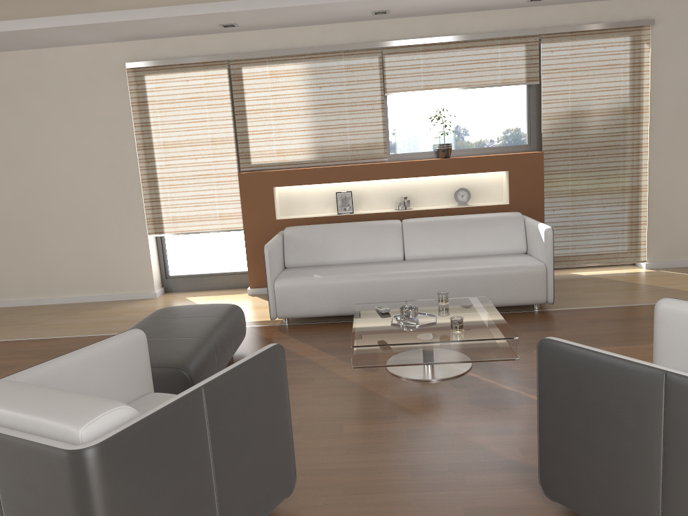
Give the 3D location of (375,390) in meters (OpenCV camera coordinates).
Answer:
(0.18, 0.75, 3.38)

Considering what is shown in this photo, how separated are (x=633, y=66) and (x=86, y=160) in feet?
17.3

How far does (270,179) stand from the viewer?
5.74 metres

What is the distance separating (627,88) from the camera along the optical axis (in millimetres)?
5509

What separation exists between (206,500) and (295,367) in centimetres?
197

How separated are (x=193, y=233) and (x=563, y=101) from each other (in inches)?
149

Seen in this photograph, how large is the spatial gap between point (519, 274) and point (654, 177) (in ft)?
6.99

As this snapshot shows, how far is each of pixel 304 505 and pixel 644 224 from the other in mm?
4749

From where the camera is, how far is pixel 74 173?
19.4 ft

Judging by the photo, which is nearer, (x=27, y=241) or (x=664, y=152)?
(x=664, y=152)

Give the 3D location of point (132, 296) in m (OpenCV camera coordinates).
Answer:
(-2.17, 0.40, 6.10)

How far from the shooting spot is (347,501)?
2327 mm

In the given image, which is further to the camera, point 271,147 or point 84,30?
point 271,147

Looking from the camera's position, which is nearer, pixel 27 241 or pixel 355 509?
pixel 355 509

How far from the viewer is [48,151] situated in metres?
5.89

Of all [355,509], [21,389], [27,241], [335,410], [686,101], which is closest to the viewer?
[21,389]

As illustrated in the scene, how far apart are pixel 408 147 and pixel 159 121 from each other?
2.44 meters

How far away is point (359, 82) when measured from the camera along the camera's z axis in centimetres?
561

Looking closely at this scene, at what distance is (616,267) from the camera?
5.96 meters

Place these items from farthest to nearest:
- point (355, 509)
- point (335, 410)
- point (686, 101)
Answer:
1. point (686, 101)
2. point (335, 410)
3. point (355, 509)

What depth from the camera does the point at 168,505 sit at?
172cm

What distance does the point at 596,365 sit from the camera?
6.25 feet

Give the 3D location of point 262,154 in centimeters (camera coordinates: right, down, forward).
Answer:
(-79, -101, 577)
